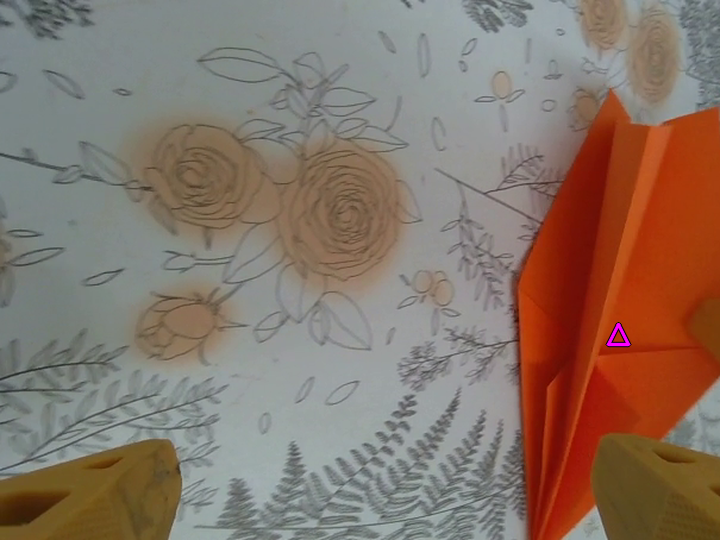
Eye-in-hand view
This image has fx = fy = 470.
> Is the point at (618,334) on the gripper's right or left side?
Right.
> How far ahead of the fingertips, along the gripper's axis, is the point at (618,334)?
10.4 cm.
